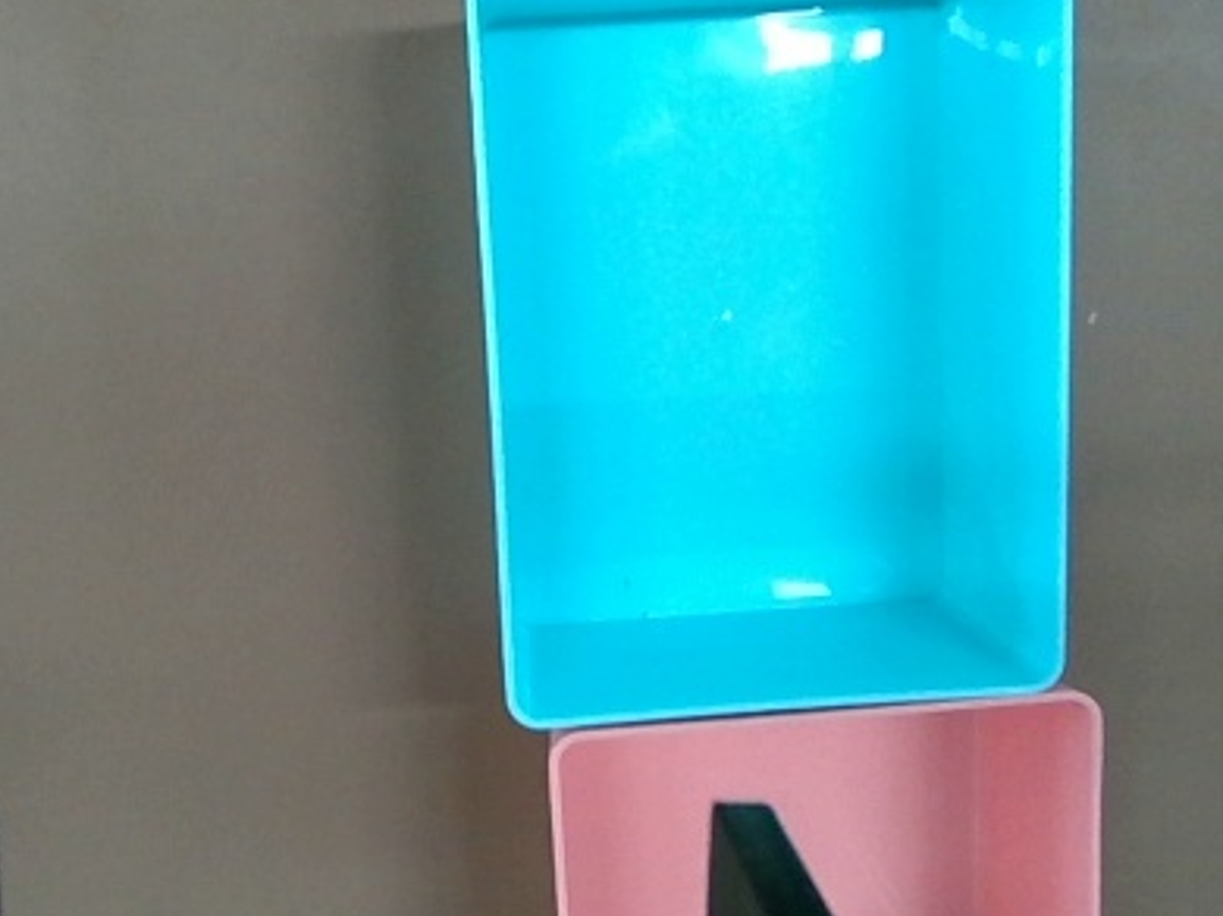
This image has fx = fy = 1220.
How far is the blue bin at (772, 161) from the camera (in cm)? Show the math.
Real size: about 25.2 cm
Edge pixels: (492, 341), (1068, 308)
Size in pixels = sqrt((1068 - 492)^2 + (341 - 308)^2) = 577 px
Distance = focal length * real size / size in pixels = 1220 * 25.2 / 577 = 53.3 cm
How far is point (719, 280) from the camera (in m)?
0.589
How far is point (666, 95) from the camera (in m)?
0.578
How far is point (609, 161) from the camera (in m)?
0.582
